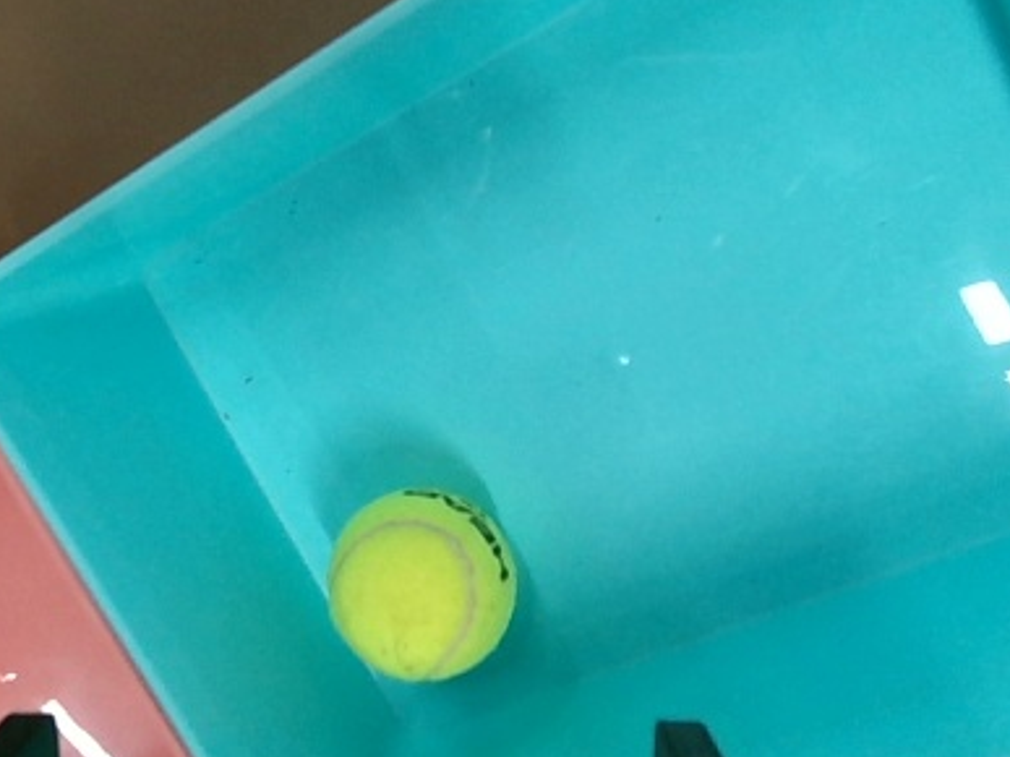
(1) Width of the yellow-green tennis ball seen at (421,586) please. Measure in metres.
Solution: approx. 0.063 metres
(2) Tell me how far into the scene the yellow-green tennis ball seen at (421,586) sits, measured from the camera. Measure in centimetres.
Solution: approx. 33.0 centimetres
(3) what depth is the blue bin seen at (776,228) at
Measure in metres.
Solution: approx. 0.324 metres
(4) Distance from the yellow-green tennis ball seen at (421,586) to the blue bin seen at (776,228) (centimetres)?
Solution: approx. 16.3 centimetres
